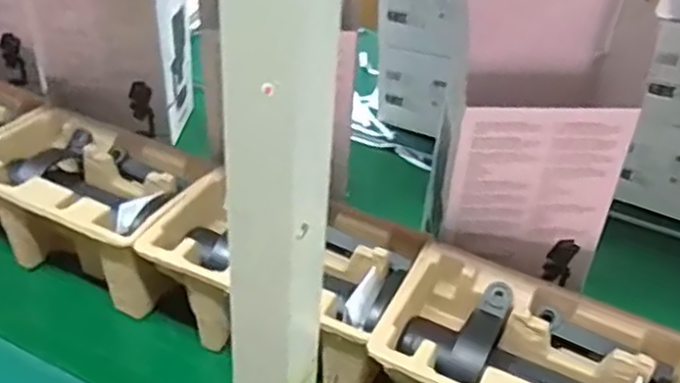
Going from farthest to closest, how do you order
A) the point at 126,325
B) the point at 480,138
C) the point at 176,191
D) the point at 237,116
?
the point at 126,325 → the point at 176,191 → the point at 480,138 → the point at 237,116

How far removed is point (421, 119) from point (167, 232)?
1.469ft

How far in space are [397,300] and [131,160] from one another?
0.324 m

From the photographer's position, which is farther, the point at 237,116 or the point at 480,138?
the point at 480,138

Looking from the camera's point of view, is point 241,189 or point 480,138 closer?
point 241,189

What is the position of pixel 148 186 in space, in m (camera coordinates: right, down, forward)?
(-0.185, -0.005, 0.683)

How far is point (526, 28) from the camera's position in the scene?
2.138 feet

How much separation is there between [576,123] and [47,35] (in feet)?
1.990

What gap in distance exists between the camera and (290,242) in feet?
1.101

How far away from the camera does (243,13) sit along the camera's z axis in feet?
0.951

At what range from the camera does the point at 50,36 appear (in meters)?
0.836

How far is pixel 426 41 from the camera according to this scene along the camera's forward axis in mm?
894

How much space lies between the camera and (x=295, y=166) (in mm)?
320

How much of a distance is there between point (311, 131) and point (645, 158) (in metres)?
0.618

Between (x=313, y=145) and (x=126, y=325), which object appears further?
(x=126, y=325)

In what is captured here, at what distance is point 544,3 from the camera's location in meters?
0.641

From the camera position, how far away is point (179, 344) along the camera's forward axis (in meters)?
0.724

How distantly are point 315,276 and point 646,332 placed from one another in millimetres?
318

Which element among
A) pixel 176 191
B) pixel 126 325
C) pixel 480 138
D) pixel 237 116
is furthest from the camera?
pixel 126 325

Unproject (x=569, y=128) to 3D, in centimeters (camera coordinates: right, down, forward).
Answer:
(19.3, -5.2, 59.4)

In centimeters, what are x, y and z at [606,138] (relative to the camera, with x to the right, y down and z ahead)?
(22.5, -4.5, 59.9)

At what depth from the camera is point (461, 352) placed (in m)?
0.523

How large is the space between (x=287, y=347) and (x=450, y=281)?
0.864 feet
